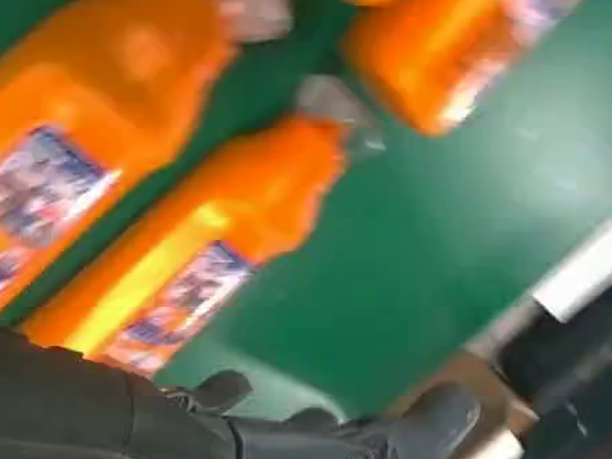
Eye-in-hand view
- Can the camera see the orange plastic bottles right now?
- Yep
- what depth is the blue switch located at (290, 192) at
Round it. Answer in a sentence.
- I can't tell, because I don't see any blue switch.
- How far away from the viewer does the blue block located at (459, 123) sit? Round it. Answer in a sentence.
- I don't see the blue block anywhere in the frame.
